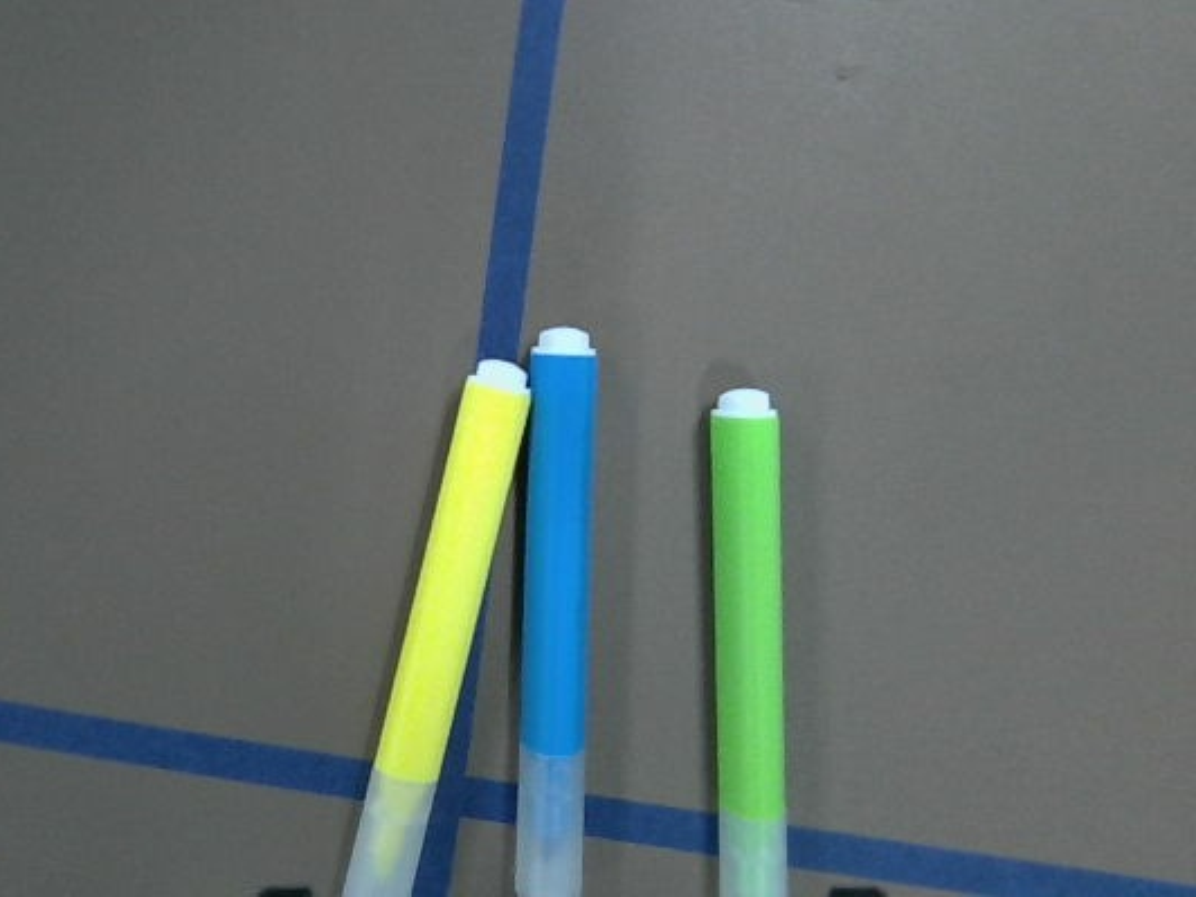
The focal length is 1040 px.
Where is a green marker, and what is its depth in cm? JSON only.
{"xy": [747, 594], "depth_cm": 22.7}
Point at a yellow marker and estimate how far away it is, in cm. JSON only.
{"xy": [450, 585], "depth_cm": 22.9}
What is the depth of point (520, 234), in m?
0.242
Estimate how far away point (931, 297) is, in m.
0.241
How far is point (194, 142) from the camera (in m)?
0.243
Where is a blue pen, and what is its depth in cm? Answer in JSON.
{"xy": [560, 563], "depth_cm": 22.9}
